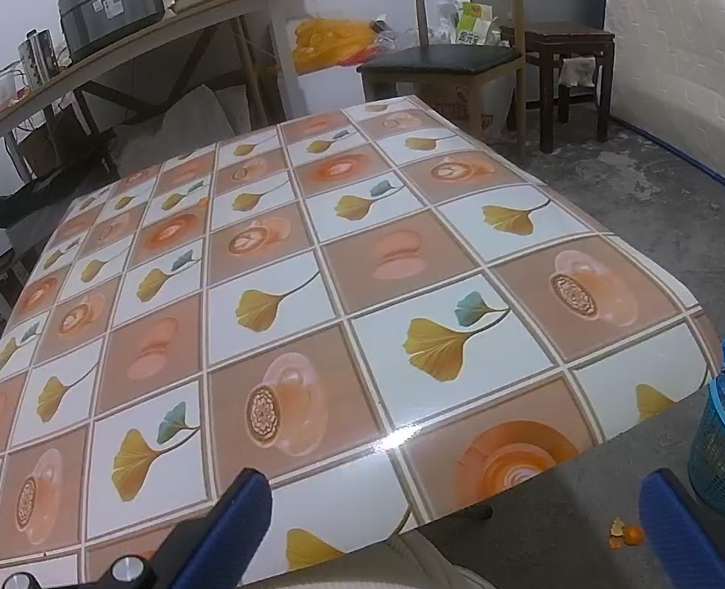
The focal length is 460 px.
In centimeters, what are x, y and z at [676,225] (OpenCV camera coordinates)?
(82.9, -21.4, 100.9)

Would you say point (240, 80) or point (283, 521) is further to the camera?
point (240, 80)

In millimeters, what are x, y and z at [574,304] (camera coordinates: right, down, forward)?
(126, 4, 251)

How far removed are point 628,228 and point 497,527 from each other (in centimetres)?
86.5

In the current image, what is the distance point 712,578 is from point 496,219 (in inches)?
12.18

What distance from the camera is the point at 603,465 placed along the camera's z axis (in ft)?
1.92

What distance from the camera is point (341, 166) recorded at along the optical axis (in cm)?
48.9

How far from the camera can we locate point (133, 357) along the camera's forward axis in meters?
0.32

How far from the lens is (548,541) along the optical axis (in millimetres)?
523

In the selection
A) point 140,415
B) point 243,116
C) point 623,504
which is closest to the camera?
point 140,415

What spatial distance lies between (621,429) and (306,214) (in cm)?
31.9

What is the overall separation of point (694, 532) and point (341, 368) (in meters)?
0.21

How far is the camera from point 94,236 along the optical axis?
55.2 cm

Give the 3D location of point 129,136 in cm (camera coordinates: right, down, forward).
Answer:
(-85.8, -57.8, 142.7)

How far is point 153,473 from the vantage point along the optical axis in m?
0.24

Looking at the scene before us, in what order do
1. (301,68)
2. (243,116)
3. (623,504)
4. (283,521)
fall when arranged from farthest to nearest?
(301,68) → (243,116) → (623,504) → (283,521)

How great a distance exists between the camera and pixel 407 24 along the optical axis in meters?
2.04

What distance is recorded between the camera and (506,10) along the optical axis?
1549 mm

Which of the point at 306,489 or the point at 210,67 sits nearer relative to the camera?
the point at 306,489

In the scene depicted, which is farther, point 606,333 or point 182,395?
point 182,395

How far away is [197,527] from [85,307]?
414 mm

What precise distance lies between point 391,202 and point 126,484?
0.30 meters

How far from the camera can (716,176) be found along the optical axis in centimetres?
114.6
